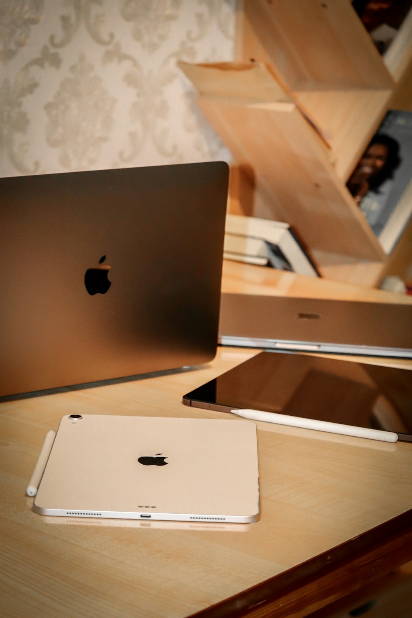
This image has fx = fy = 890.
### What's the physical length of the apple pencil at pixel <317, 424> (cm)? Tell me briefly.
Around 15.6 cm, longest side.

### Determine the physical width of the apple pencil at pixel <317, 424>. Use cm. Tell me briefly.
0.8 cm, roughly.

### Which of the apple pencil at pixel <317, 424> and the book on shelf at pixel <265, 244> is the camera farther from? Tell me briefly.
Farther: the book on shelf

